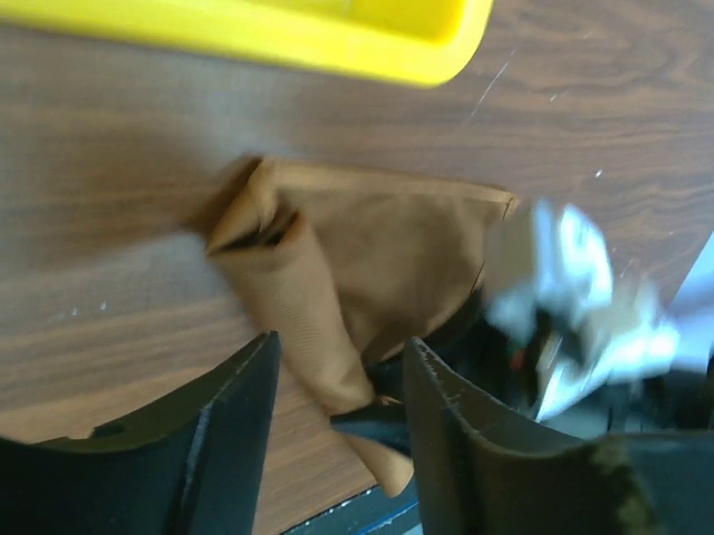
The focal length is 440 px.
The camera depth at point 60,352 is 0.175 m.
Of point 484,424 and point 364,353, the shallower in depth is point 484,424.
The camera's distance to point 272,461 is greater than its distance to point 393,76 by 0.162 m.
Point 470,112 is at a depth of 0.234 m.
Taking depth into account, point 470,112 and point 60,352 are 0.224 m apart.
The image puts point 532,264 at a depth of 0.145 m.
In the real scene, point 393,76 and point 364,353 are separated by 0.191 m, point to point.
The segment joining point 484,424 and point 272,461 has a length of 0.249 m.
